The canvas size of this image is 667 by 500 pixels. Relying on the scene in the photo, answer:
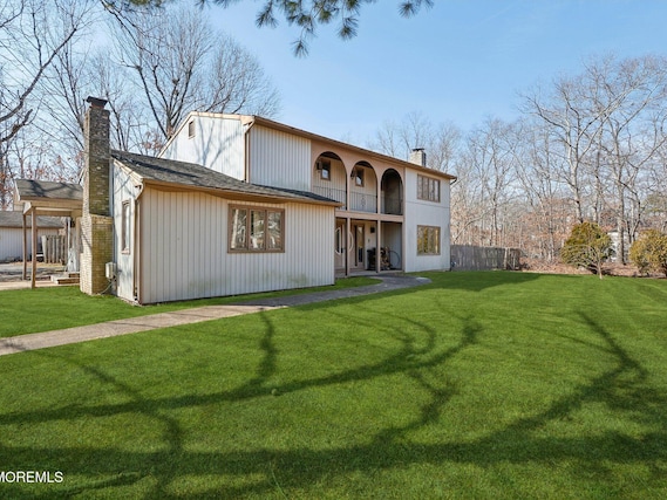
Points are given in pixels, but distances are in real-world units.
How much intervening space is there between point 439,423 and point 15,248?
3180cm

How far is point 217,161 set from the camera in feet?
39.4

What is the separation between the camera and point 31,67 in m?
4.92

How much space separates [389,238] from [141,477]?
1571cm

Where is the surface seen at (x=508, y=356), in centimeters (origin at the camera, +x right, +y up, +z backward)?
(204, -125, -435)

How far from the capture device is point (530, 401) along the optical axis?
3.20m

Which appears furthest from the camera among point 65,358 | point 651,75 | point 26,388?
point 651,75

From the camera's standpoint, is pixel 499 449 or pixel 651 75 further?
pixel 651 75

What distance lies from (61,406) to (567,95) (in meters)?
30.7

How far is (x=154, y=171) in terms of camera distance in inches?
336

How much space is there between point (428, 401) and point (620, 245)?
1050 inches

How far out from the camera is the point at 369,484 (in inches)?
83.1

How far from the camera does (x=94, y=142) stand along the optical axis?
31.4ft

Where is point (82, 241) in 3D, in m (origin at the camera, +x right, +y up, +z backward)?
(-7.21, 0.23, -10.23)

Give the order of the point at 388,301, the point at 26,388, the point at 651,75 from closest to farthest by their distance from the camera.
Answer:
the point at 26,388 → the point at 388,301 → the point at 651,75

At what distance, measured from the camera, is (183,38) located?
22.2m

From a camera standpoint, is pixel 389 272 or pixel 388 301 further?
pixel 389 272

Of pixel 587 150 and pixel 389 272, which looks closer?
pixel 389 272

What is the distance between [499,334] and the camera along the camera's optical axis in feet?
17.5

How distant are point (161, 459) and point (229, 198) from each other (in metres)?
7.32

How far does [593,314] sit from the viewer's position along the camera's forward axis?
682 cm

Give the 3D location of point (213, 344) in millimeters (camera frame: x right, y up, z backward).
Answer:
(-1573, -1247, -4741)

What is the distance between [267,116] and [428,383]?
1017 inches
